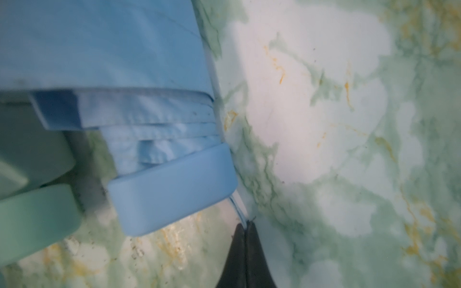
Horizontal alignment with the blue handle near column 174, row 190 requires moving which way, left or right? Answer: left
